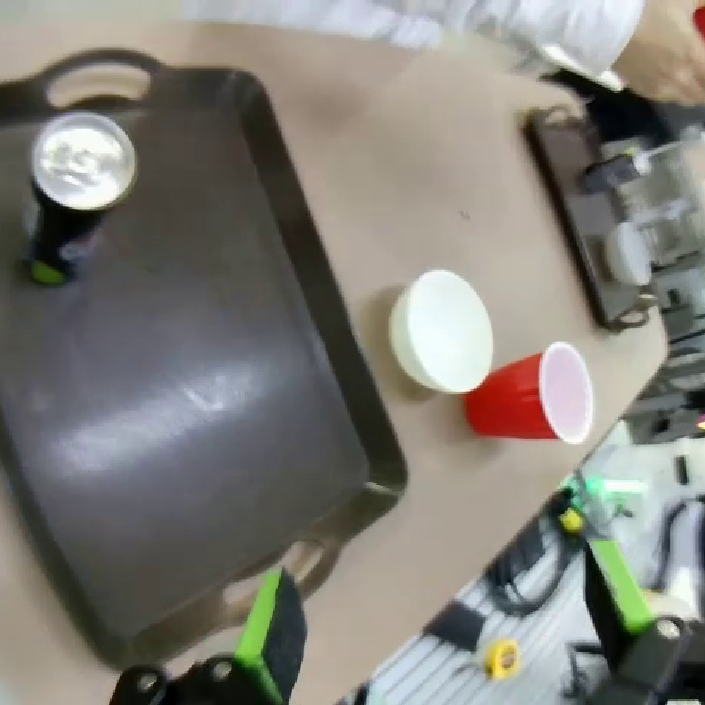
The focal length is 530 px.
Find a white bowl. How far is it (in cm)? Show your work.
Location: (439, 322)
Edge pixels: (441, 270), (441, 391)
Size in the image = 391 - 270 = 121 px
Actual size ≈ 11.0 cm
Distance from the camera = focal length * actual size / size in the image = 530 * 11.0 / 121 = 48.2 cm
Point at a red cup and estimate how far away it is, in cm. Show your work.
Location: (541, 397)
Edge pixels: (526, 437), (533, 355)
Size in the image = sqrt((533 - 526)^2 + (437 - 355)^2) = 82 px
Actual size ≈ 7.8 cm
Distance from the camera = focal length * actual size / size in the image = 530 * 7.8 / 82 = 50.4 cm
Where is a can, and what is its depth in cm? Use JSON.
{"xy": [84, 165], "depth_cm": 19.9}
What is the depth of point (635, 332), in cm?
94.6
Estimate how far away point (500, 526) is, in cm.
55.0
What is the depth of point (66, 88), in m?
0.286
